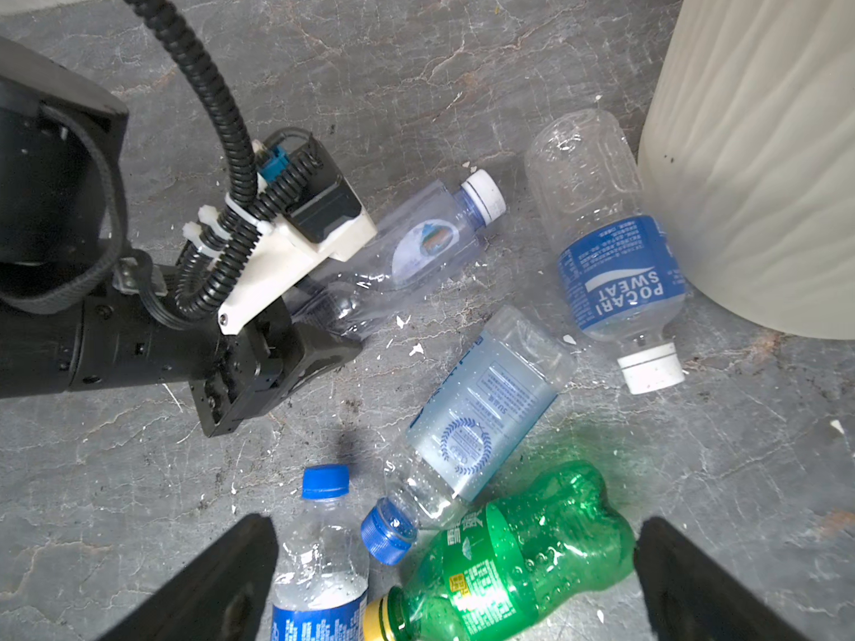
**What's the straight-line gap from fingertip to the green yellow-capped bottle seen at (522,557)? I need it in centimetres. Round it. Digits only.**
13

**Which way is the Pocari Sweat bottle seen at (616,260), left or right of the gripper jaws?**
right

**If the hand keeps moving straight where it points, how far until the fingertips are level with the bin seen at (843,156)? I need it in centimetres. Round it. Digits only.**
6

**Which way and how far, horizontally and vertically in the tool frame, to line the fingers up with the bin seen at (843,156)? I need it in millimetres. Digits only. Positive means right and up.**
(121, 77)

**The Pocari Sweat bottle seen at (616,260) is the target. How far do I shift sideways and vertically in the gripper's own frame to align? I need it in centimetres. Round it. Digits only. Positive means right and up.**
(9, 2)

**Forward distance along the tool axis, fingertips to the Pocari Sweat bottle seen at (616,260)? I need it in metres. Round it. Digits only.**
0.13

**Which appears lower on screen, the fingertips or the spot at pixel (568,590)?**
the spot at pixel (568,590)

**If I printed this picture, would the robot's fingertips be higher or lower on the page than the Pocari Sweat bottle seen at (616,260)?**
lower

